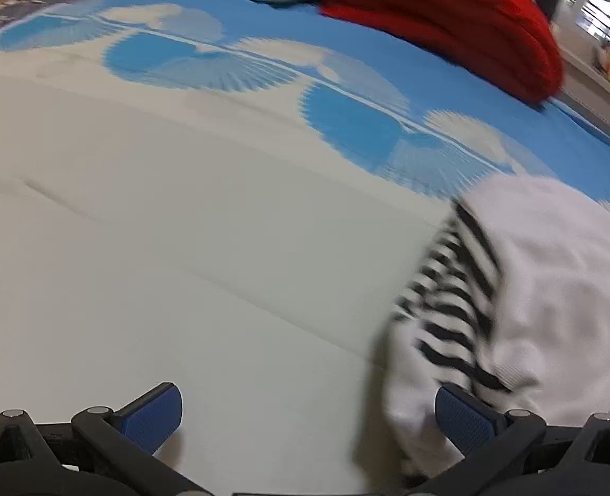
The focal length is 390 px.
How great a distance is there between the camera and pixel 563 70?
27.99 inches

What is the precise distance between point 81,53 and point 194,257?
1.365ft

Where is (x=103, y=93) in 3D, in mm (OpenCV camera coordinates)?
(-226, -181, 378)

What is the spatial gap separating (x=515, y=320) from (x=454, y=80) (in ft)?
2.16

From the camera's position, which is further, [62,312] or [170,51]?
[170,51]

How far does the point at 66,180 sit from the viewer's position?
280mm

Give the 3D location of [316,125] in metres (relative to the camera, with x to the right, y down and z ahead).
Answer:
(0.012, -0.134, 0.414)

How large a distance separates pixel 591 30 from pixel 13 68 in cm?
247.8

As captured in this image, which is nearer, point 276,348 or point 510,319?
point 510,319

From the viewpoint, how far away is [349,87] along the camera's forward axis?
1.696 ft

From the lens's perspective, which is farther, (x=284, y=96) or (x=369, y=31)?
(x=369, y=31)

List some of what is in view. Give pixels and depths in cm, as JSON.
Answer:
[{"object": "folded red blanket", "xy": [442, 9], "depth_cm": 70.1}, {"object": "small black-and-white striped garment", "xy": [558, 298], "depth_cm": 20.1}]

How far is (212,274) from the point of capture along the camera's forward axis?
254 millimetres

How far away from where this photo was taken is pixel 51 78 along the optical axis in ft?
1.26

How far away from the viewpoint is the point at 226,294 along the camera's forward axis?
247mm

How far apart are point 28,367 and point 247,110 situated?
1.075 ft

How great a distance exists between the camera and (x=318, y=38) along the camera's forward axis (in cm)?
64.5

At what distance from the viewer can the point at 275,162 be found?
13.85 inches
